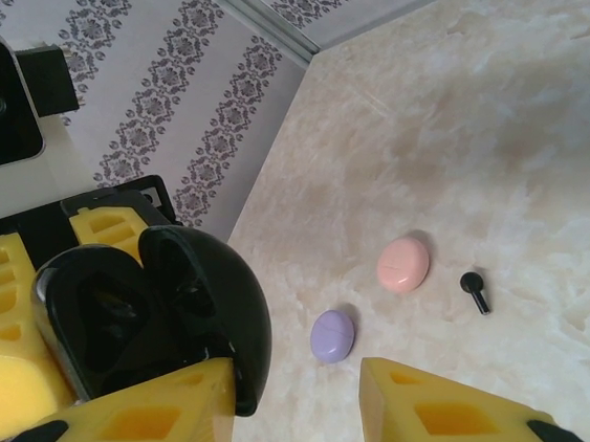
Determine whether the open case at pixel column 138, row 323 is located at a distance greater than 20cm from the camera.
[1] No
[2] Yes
[1] No
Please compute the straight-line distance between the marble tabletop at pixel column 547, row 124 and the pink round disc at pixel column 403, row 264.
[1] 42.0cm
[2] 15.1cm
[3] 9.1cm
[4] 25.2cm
[2] 15.1cm
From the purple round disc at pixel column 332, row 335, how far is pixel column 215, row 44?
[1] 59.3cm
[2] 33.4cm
[1] 59.3cm
